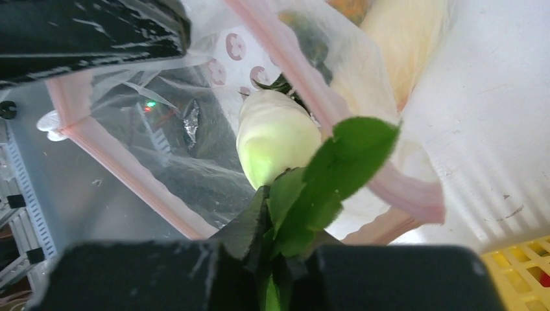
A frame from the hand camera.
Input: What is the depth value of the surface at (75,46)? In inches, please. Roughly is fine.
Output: Roughly 3in
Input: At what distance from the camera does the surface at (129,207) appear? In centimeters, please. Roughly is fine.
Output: Roughly 48cm
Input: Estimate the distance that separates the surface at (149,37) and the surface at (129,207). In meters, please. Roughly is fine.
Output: Roughly 0.47m
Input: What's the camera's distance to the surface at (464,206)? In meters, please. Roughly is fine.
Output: Roughly 0.28m
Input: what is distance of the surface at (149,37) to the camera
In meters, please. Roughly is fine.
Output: Roughly 0.08m
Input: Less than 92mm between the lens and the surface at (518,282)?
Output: No
